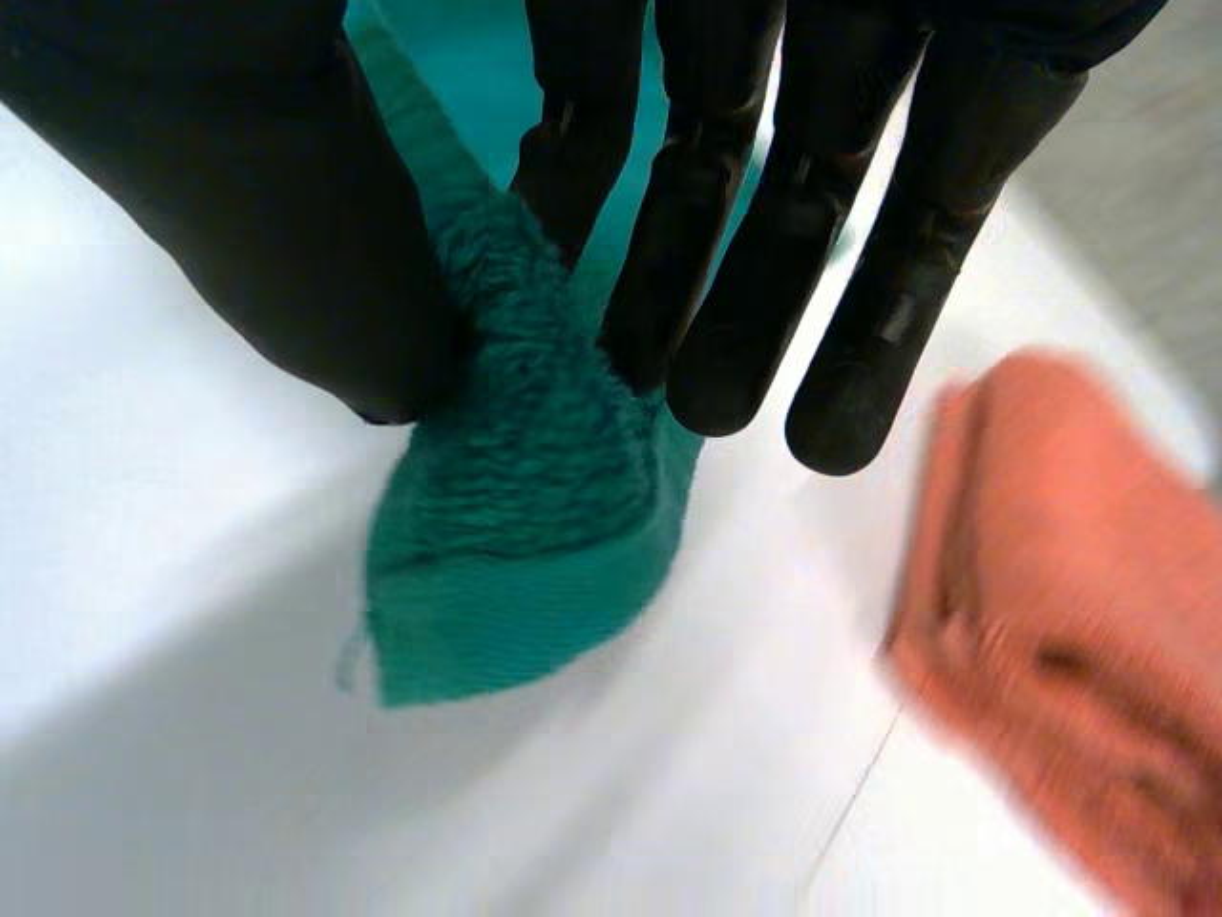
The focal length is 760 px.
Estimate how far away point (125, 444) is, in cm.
19.1
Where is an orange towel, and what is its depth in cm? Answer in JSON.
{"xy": [1058, 621], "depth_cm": 25.1}
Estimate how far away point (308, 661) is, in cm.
19.0
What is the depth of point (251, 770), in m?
0.177
